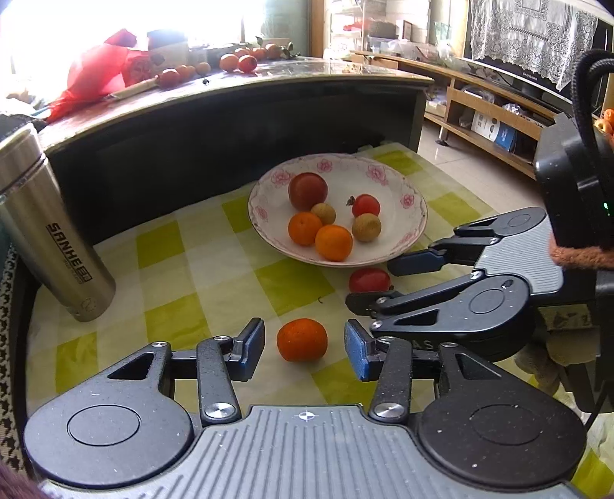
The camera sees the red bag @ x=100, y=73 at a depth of 346 millimeters.
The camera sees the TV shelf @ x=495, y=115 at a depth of 891 millimeters.
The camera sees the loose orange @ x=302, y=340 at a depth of 188 millimeters.
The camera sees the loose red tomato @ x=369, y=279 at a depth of 229 millimeters.
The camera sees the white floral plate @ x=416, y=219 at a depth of 272 millimeters.
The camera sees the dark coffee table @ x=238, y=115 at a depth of 286 millimeters.
